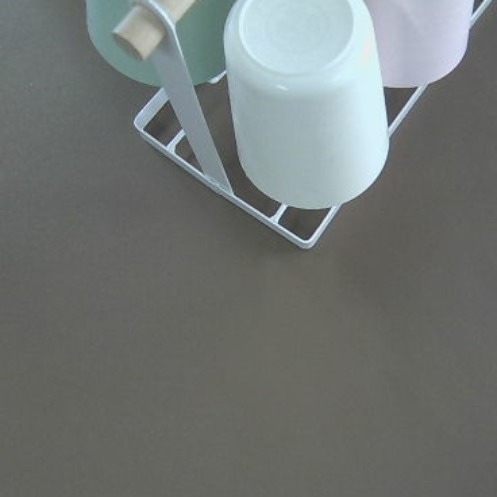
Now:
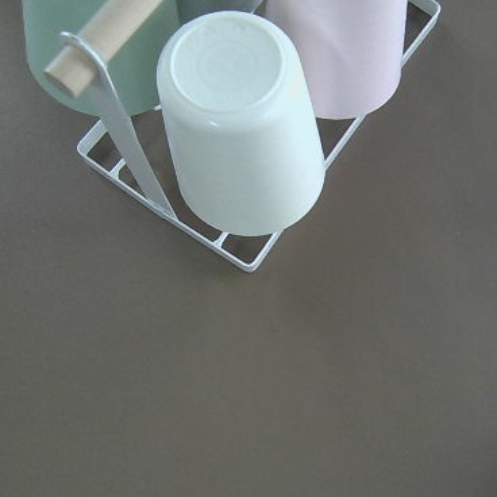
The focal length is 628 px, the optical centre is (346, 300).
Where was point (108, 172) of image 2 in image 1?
[165, 146]
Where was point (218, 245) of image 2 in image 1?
[274, 220]
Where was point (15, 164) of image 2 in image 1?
[72, 139]
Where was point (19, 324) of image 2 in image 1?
[77, 300]
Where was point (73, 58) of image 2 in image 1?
[142, 18]
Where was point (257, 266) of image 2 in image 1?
[313, 243]
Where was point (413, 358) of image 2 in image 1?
[474, 339]
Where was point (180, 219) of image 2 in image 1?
[237, 194]
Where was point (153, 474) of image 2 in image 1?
[209, 452]
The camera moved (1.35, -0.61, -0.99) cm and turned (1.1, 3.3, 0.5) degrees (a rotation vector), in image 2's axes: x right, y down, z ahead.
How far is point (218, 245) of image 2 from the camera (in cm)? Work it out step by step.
Same point in image 1: (274, 220)
Lens distortion: small
Corrected for the turn = (274, 220) rotated by (-1.1, -3.3, -0.5) degrees = (237, 232)
Shift in x = 237 - 218 = 19 px
Pixels from centre = 237 - 346 = -109 px
Depth = (focal length * move right - pixels from centre * move ahead) / shift = (628 * 1.35 - (-109) * (-0.99)) / 19 = (847.8 - 107.91) / 19 = 739.89 / 19 = 38.9 cm
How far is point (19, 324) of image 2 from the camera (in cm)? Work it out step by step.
Same point in image 1: (77, 300)
Lens distortion: small
Corrected for the turn = (77, 300) rotated by (-1.1, -3.3, -0.5) degrees = (33, 315)
Shift in x = 33 - 19 = 14 px
Pixels from centre = 33 - 346 = -313 px
Depth = (focal length * move right - pixels from centre * move ahead) / shift = (628 * 1.35 - (-313) * (-0.99)) / 14 = (847.8 - 309.87) / 14 = 537.93 / 14 = 38.4 cm
